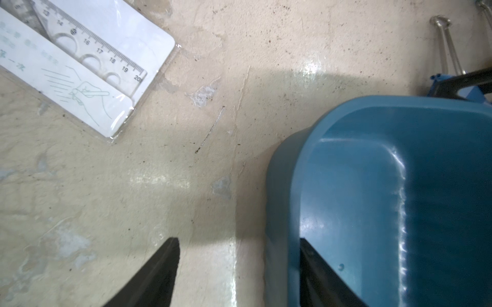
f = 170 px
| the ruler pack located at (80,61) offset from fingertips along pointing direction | 6.1 centimetres. |
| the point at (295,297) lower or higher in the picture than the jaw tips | Lower. |
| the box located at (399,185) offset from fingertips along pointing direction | 6.4 centimetres. |
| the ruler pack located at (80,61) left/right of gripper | Left. |
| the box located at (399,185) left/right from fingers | 14.5 centimetres to the right. |
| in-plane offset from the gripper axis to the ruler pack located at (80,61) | 10.4 centimetres to the left and 8.5 centimetres up. |
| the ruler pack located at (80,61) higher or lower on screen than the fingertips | Higher. |
